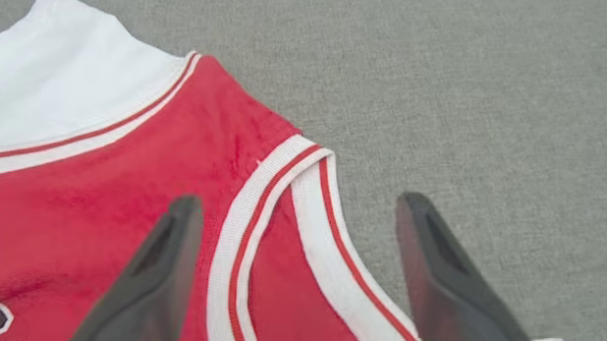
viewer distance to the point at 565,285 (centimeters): 20
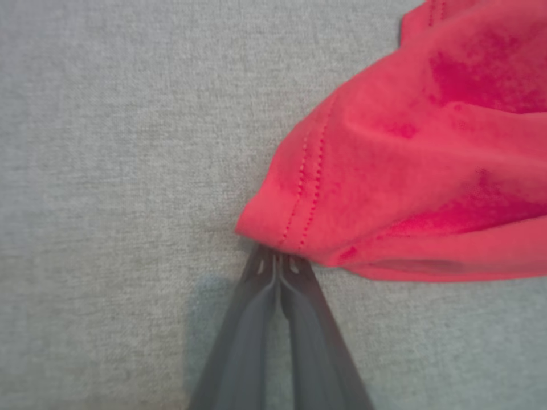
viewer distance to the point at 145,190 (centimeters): 9
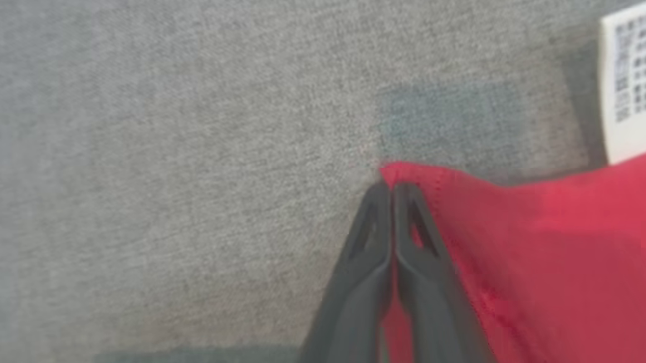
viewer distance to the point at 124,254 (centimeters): 11
